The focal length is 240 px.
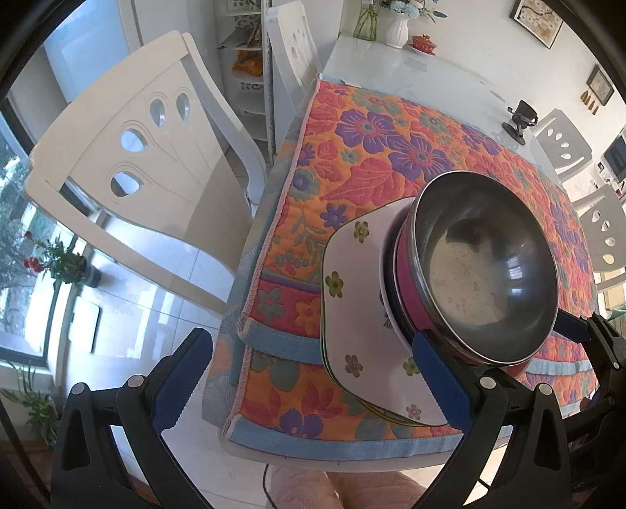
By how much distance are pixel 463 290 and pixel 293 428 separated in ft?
0.510

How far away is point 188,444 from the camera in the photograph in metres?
0.625

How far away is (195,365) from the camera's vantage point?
0.285ft

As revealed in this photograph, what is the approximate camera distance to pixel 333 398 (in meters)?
0.166

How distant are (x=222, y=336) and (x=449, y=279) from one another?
17.5cm

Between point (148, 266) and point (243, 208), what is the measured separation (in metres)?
0.272

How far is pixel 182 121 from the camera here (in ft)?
0.924

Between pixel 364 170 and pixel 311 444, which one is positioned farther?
pixel 364 170

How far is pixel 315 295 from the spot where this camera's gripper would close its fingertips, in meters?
0.065

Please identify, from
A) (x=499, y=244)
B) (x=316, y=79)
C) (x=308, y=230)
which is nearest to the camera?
(x=499, y=244)

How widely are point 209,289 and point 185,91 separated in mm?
748

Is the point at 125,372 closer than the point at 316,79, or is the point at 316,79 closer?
the point at 316,79

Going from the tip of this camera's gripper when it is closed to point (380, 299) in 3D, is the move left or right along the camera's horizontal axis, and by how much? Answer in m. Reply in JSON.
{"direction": "right", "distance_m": 0.052}

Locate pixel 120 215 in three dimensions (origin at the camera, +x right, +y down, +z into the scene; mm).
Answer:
(-222, -54, 212)

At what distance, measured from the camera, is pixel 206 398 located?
15.9 centimetres

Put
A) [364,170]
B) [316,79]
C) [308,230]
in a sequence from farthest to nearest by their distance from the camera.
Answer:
[316,79]
[364,170]
[308,230]

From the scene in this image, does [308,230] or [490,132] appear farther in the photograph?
[490,132]

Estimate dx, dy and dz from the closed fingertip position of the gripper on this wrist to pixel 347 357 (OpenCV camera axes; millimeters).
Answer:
(24, 26, 12)

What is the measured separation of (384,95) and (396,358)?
1.434ft

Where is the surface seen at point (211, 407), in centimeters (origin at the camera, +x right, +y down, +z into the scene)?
(-8.0, 11.7, 15.6)

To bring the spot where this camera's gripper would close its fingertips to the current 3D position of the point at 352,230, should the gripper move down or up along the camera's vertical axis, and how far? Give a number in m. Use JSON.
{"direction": "up", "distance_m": 0.058}

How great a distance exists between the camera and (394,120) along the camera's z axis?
0.314 meters

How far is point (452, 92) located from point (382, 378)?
0.701 metres

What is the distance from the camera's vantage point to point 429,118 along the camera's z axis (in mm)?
335

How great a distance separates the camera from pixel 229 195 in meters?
0.429

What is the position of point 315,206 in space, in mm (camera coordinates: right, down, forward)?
(5, -53, 230)

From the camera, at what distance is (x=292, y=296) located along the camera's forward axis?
0.632ft
